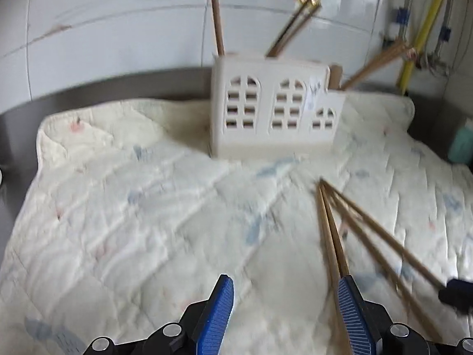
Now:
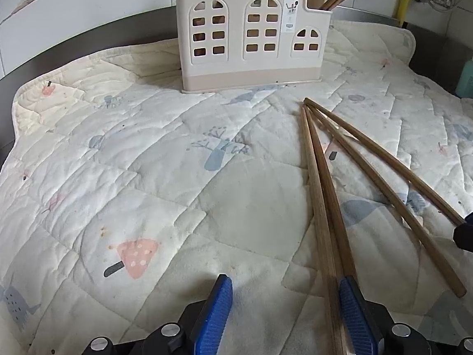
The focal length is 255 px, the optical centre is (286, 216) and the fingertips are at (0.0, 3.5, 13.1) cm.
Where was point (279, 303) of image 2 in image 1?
[312, 350]
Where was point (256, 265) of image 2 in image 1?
[294, 322]
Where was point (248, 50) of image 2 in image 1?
[274, 126]
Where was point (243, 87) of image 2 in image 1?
[265, 157]
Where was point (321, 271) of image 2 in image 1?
[338, 326]
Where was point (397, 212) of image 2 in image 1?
[392, 283]
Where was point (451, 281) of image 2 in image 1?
[431, 334]
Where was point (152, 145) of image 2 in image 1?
[194, 213]
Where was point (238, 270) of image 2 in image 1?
[281, 326]
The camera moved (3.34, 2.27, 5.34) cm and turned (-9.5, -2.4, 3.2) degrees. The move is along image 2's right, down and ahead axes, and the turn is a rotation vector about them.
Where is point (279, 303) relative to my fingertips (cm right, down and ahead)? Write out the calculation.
Same point in image 1: (312, 350)
Lens distortion: too large to triangulate
Depth ≈ 12.2 cm
Right of the camera = (x - centre x) * depth / focal length = (279 - 286) * 12.2 / 255 = -0.3 cm
Down from the camera = (y - centre y) * depth / focal length = (303 - 216) * 12.2 / 255 = 4.2 cm
From the fingertips = (right, down, depth) - fingertips = (-0.3, 4.2, 12.2) - (0.0, 3.5, 13.1) = (-0.3, 0.7, -0.9) cm
Between the fingers? yes
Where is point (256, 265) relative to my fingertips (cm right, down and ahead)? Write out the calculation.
Same point in image 1: (294, 322)
Lens distortion: small
With the camera's turn undone = (294, 322) rotated by (9.5, 2.4, -3.2) degrees = (309, 275)
Shift in x = 309 - 256 = 53 px
Pixels from centre = 309 - 286 = 23 px
Depth = (focal length * move right - pixels from centre * move ahead) / shift = (255 * 3.34 - 23 * 5.34) / 53 = (851.7 - 122.82) / 53 = 728.88 / 53 = 13.8 cm
Right of the camera = (x - centre x) * depth / focal length = (256 - 286) * 13.8 / 255 = -1.6 cm
Down from the camera = (y - centre y) * depth / focal length = (265 - 216) * 13.8 / 255 = 2.7 cm
From the fingertips = (right, down, depth) - fingertips = (-1.6, 2.7, 13.8) - (0.0, 3.5, 13.1) = (-1.6, -0.8, 0.7) cm
Between the fingers? maybe
